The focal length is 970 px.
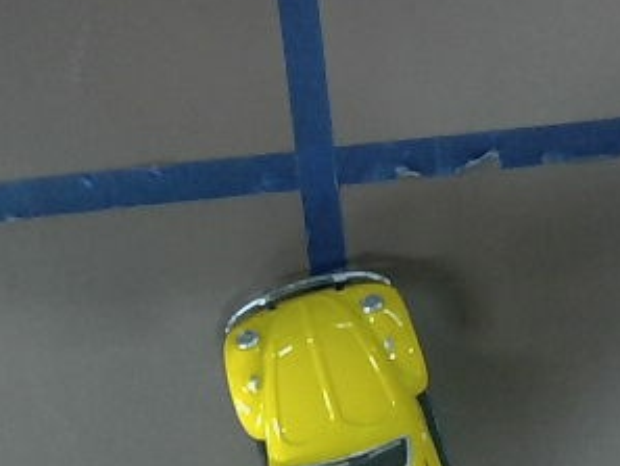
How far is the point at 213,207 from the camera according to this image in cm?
24.1

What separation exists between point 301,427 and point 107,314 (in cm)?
6.4

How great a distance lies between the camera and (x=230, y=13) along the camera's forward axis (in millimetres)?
235

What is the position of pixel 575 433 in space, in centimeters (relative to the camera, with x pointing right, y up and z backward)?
(7.0, -5.3, -25.1)

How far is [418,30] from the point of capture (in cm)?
23.6

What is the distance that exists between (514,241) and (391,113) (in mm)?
45

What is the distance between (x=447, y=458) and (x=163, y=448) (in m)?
0.074

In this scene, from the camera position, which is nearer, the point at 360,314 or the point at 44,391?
the point at 360,314

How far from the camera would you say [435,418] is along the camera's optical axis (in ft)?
0.814

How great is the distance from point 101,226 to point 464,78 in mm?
97

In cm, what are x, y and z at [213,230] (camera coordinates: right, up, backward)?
(-2.4, 0.0, -24.2)

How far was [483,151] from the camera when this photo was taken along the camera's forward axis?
0.788ft

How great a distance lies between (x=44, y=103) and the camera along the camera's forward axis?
0.237 m

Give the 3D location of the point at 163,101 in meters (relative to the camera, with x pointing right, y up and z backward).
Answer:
(-0.035, 0.032, -0.237)

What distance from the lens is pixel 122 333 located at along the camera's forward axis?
0.803 feet

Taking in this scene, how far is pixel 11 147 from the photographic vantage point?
0.781ft

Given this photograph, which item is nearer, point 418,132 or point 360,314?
point 360,314

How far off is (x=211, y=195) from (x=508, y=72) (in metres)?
0.079

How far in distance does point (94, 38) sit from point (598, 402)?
0.157 metres

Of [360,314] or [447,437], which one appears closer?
[360,314]

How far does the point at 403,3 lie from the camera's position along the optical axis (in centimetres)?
23.5
